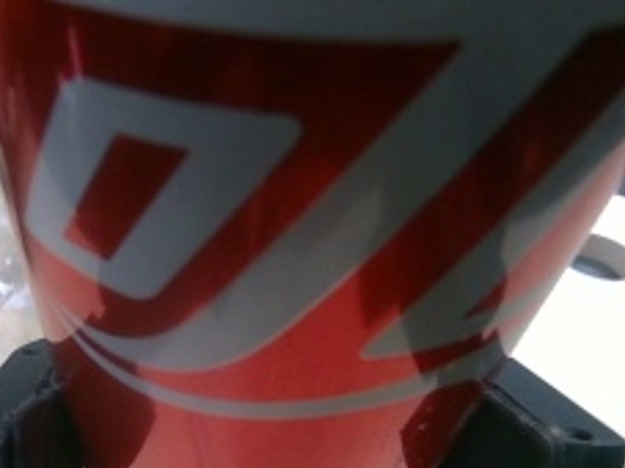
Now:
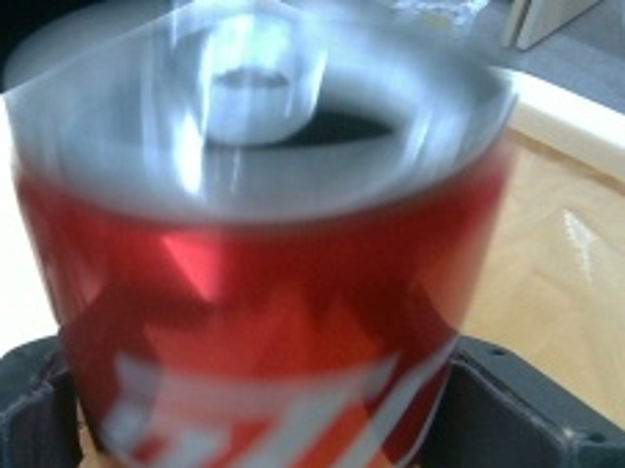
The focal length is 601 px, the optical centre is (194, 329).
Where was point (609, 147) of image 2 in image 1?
out of view
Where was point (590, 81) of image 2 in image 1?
hidden
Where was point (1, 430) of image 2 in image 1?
on the gripper
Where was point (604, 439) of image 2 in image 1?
on the gripper
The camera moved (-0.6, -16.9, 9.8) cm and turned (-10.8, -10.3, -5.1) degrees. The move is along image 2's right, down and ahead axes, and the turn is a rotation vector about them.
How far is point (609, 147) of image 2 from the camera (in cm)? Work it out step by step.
Match in image 1: out of view, so can't triangulate
Estimated depth: about 13.2 cm
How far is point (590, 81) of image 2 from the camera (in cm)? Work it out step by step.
Match in image 1: hidden, so can't triangulate
Estimated depth: about 137.5 cm
